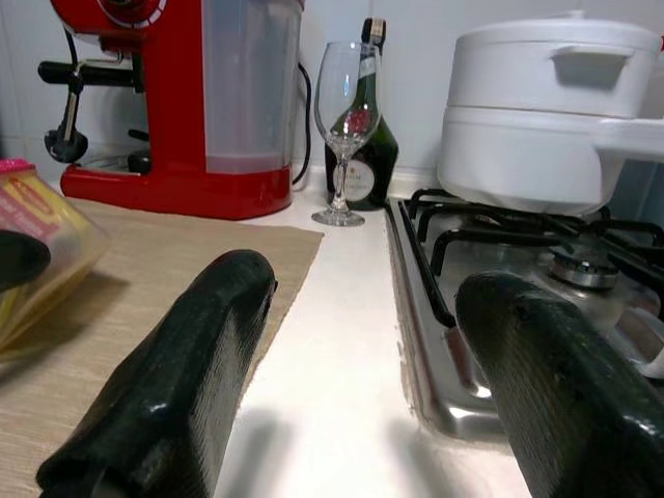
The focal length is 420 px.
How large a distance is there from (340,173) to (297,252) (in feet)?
0.55

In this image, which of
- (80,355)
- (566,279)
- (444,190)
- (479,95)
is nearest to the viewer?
(80,355)

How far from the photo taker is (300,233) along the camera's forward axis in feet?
1.48

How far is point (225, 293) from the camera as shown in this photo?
76 millimetres

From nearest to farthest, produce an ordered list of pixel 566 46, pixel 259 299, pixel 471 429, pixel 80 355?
pixel 259 299 < pixel 471 429 < pixel 80 355 < pixel 566 46

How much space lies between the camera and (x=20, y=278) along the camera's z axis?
0.17m

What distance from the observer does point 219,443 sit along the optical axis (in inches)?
2.88

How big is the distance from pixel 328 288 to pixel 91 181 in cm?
34.0

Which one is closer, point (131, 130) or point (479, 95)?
point (479, 95)

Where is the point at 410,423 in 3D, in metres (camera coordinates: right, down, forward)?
(0.033, 0.076, 0.180)

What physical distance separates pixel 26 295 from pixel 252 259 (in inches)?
6.00

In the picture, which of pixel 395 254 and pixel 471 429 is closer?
pixel 471 429

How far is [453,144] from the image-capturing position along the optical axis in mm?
461

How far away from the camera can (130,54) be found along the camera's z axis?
1.556ft

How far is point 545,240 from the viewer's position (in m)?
0.33

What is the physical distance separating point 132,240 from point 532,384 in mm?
378

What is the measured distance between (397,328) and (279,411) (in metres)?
0.10

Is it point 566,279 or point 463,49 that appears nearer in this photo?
point 566,279

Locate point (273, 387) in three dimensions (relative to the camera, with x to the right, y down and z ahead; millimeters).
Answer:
(-28, 67, 198)

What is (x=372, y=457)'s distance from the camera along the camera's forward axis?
0.16m

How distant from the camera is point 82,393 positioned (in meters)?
0.18

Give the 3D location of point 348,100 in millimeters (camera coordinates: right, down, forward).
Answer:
(19, -176, 505)

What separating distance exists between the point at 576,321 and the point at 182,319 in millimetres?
64
